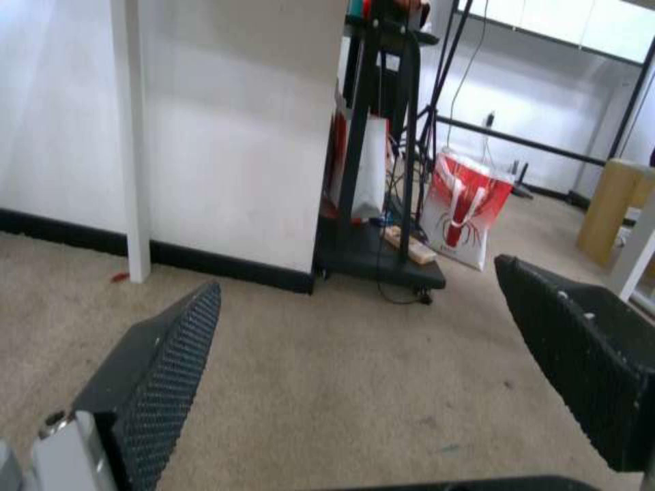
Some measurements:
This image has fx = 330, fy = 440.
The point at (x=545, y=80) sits 269 centimetres from the camera.
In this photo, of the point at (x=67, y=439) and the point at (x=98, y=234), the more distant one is the point at (x=98, y=234).
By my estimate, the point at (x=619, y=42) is 231 centimetres from the camera.
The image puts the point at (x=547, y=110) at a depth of 276 centimetres.
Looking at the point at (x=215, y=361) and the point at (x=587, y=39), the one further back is the point at (x=587, y=39).
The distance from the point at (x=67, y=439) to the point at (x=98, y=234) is 97 centimetres.
